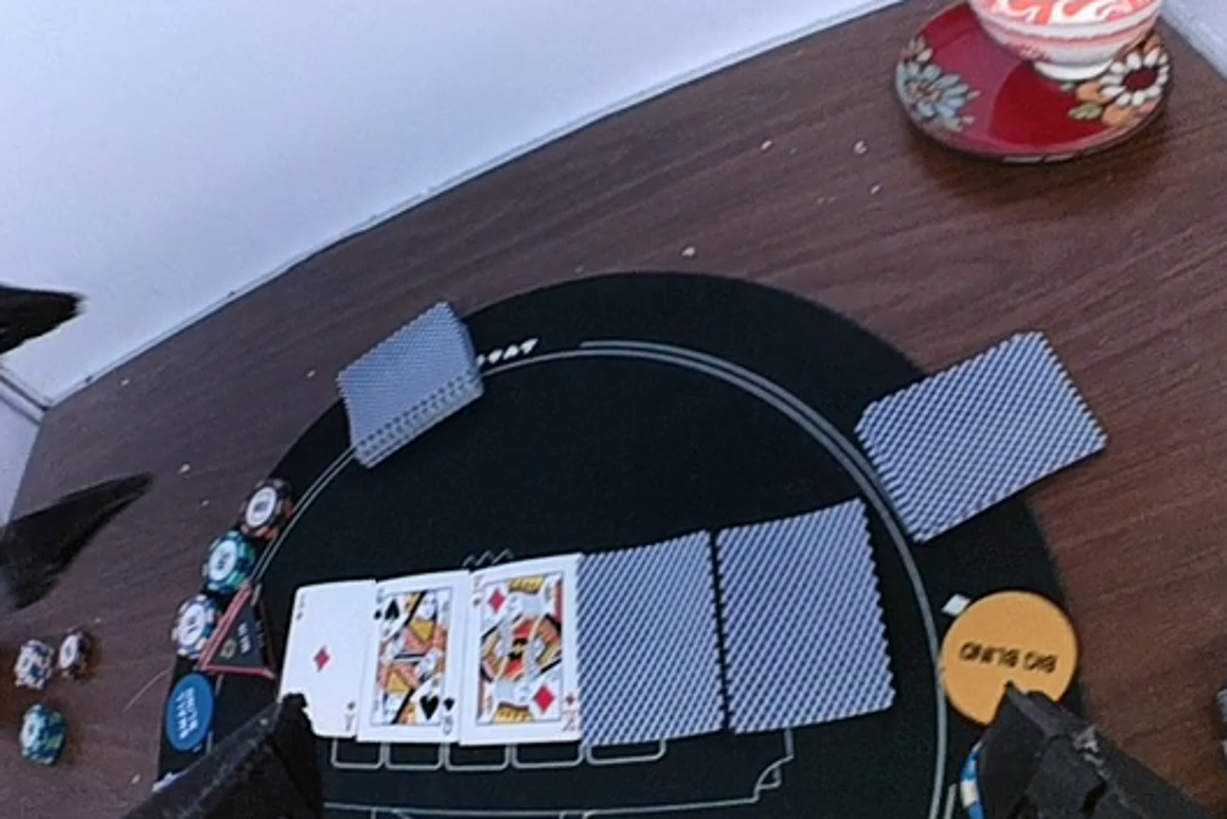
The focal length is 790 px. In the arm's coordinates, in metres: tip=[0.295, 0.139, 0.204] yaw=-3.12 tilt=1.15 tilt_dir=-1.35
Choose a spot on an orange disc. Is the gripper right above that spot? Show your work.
Orange disc: at (1014, 636)
Going straight down, the gripper lands at: (888, 816)
Error right in the image ≈ 0.054 m
Error up in the image ≈ 0.056 m
Image right, in the arm's axes = (cos(yaw), sin(yaw)) = (cos(-3.12), sin(-3.12)) = (-1.000, -0.022)
Image up, in the arm's axes = (-sin(yaw), cos(yaw)) = (0.022, -1.000)
Move = error right × image right + error up × image up = 0.054 × (-1.000, -0.022) + 0.056 × (0.022, -1.000) = (-0.053, -0.057) m
New position = tip + move = (0.295, 0.139) + (-0.053, -0.057) = (0.242, 0.082) m
Distance to move = √((-0.053)² + (-0.057)²) = 0.078 m
Lined up (within 0.02 m)? 0.078 ≥ 0.02, so no
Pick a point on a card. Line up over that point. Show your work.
Card: at (520, 690)
Going straight down, the gripper lands at: (888, 816)
Error right in the image ≈ -0.148 m
Error up in the image ≈ 0.066 m
Image right, in the arm's axes = (cos(yaw), sin(yaw)) = (cos(-3.12), sin(-3.12)) = (-1.000, -0.022)
Image up, in the arm's axes = (-sin(yaw), cos(yaw)) = (0.022, -1.000)
Move = error right × image right + error up × image up = -0.148 × (-1.000, -0.022) + 0.066 × (0.022, -1.000) = (0.149, -0.063) m
New position = tip + move = (0.295, 0.139) + (0.149, -0.063) = (0.444, 0.076) m
Distance to move = √(0.149² + (-0.063)²) = 0.162 m
Lined up before the move (within 0.02 m)? 0.162 ≥ 0.02, so no
